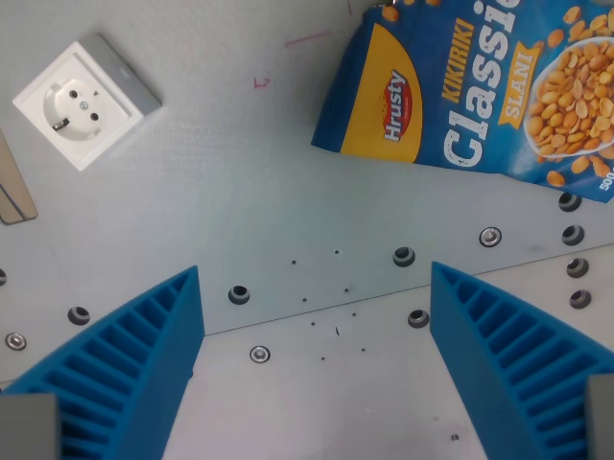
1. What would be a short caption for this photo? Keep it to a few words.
Snack bag and socket on a worktable
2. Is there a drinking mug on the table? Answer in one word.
No
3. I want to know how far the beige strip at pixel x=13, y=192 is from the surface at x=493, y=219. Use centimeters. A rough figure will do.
Around 37 cm
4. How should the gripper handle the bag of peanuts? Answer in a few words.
Grip gently, avoid tearing it
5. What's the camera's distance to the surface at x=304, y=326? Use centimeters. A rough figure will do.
Around 50 cm
